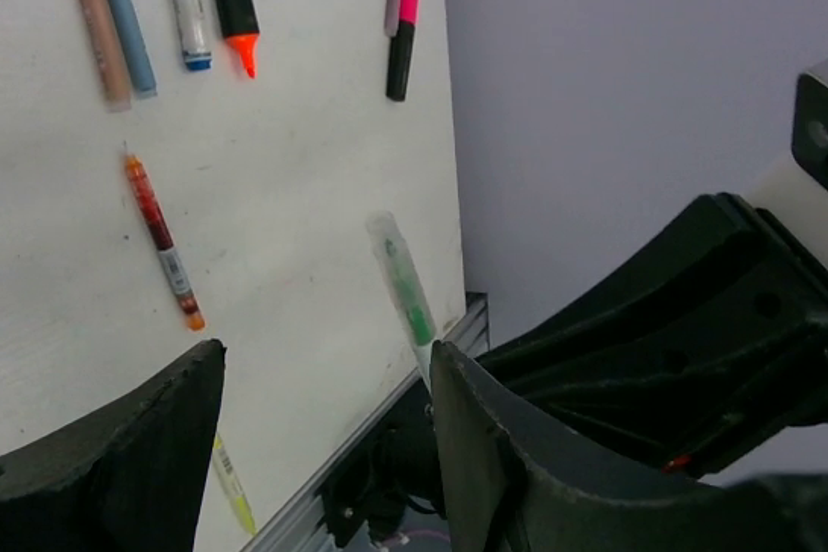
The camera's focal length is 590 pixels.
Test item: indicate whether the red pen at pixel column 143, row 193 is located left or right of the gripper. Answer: My answer: left.
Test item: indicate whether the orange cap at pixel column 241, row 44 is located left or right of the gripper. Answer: My answer: left.
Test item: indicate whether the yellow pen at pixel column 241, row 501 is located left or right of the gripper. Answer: My answer: left.
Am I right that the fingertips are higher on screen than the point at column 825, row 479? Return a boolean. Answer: True.
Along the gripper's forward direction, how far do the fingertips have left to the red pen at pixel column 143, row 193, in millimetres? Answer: I'd say 163 mm.
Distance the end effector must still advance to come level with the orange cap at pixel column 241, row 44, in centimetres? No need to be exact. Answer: 27 cm.
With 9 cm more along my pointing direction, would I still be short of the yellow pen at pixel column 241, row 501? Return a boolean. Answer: false
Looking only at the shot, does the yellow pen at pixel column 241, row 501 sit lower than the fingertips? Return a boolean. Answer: True.
